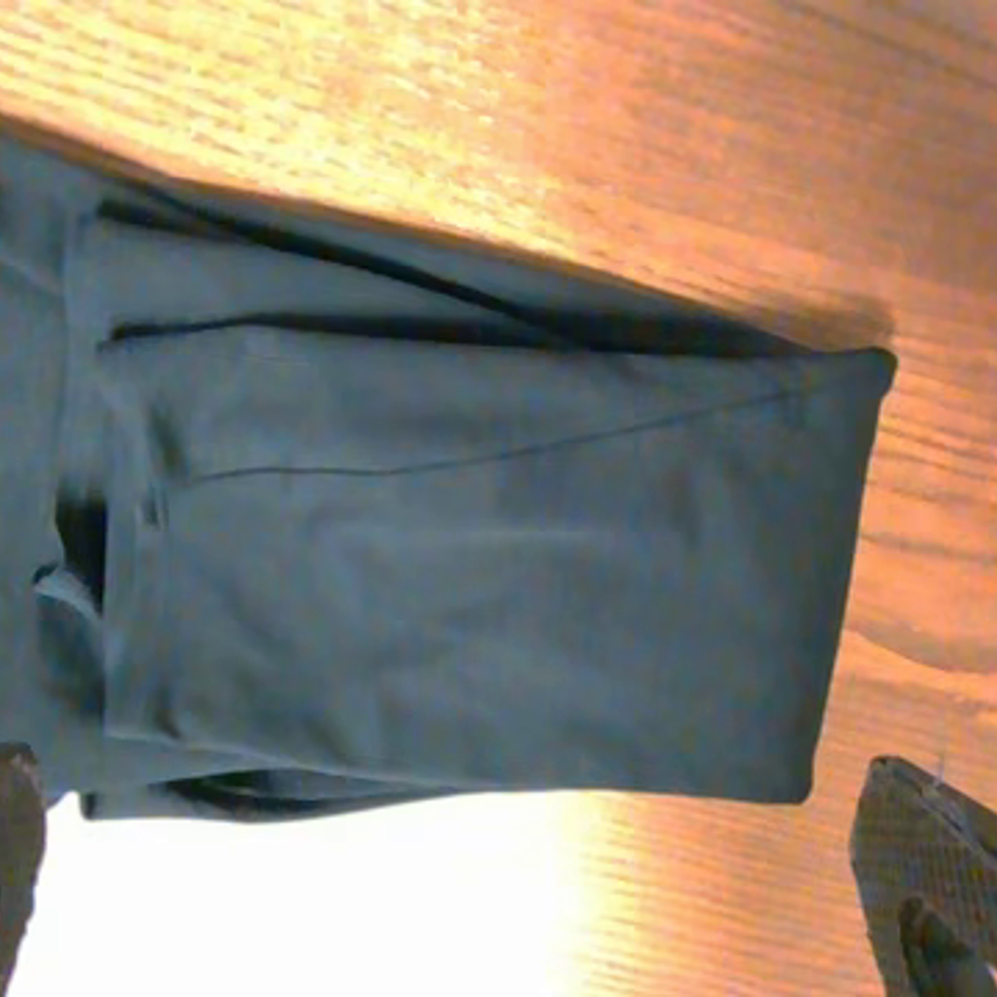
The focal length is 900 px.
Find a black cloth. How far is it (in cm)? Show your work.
Location: (311, 513)
Endpoints: (80, 789), (245, 200)
Size in pixels = sqrt((245 - 80)^2 + (789 - 200)^2) = 612 px
True size ≈ 18.7 cm
Distance = focal length * true size / size in pixels = 900 * 18.7 / 612 = 27.5 cm
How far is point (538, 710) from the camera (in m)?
0.285
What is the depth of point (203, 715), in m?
0.272
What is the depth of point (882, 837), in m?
0.090
